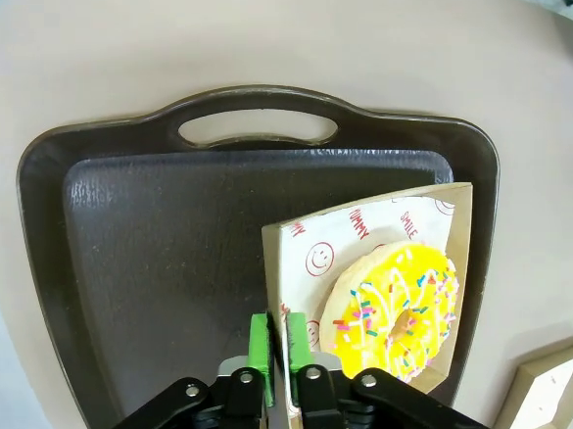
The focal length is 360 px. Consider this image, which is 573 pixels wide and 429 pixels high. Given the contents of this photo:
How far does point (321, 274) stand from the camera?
0.519 ft

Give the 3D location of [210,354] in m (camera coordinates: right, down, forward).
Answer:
(-0.053, 0.096, 0.229)

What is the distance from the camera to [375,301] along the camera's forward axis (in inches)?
6.15

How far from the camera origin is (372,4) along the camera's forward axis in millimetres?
191

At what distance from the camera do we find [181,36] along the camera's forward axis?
0.185 metres

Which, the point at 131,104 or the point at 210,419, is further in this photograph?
the point at 131,104

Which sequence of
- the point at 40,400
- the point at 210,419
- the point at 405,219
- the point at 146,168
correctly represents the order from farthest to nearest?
the point at 40,400
the point at 146,168
the point at 405,219
the point at 210,419

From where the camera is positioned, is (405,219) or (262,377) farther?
(405,219)

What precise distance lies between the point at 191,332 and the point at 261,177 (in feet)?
0.371

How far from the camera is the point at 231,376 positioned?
3.95 inches

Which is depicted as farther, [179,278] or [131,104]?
[179,278]

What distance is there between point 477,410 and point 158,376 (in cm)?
30.2

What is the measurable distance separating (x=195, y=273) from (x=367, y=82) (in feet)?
0.521

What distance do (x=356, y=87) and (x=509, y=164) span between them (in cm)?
13.1

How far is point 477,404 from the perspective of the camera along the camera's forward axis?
27.9 cm

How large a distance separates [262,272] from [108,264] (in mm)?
101

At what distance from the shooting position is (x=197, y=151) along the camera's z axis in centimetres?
19.9

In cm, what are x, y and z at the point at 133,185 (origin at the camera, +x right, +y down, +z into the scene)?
(-9.2, -1.8, 20.0)

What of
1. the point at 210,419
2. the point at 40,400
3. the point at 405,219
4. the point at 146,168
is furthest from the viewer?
the point at 40,400

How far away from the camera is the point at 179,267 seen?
0.213 meters

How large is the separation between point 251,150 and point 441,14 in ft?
0.518

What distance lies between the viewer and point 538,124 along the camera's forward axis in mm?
221

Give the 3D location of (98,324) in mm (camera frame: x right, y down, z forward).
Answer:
(-132, 77, 217)
